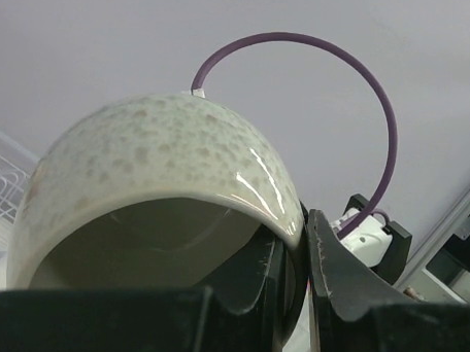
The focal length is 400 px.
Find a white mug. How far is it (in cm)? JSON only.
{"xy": [160, 183], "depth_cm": 9.8}
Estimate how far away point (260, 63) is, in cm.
78.3
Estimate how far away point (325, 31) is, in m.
0.785
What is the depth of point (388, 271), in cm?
52.3
